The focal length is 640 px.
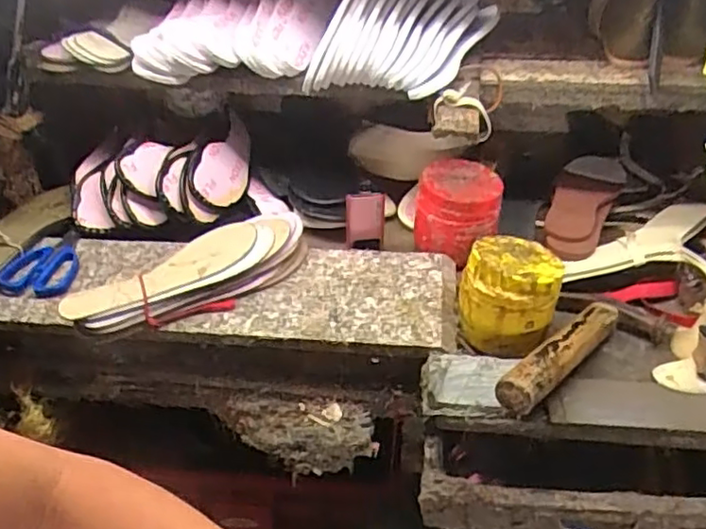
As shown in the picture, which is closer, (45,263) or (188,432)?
(45,263)

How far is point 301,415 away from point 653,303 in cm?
42.1

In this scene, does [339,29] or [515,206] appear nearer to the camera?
[339,29]

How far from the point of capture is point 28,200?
0.870 meters

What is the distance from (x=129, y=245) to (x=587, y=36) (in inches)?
24.78

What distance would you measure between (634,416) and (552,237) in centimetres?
25.2

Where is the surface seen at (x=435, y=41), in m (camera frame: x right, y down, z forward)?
(0.097, -0.264, 0.753)

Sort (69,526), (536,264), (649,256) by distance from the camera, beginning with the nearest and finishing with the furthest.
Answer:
1. (69,526)
2. (536,264)
3. (649,256)

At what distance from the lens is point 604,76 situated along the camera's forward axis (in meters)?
0.758

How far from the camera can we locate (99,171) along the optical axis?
2.673 ft

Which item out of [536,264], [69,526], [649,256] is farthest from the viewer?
[649,256]

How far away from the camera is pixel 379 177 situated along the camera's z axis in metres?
0.921

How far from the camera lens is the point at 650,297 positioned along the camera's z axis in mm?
736

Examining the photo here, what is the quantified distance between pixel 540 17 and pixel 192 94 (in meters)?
0.567

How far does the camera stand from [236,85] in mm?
771

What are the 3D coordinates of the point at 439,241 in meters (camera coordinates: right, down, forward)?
(0.102, -0.027, 0.747)

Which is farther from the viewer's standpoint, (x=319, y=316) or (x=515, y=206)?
(x=515, y=206)

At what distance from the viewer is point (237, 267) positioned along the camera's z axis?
700 millimetres

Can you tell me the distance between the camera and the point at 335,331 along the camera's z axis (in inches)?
25.77

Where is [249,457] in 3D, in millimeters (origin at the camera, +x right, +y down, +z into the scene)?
(-150, 278, 914)

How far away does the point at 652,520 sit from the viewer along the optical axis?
1.918 ft

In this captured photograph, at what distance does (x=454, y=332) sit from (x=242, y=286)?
23.2cm

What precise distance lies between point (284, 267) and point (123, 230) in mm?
228
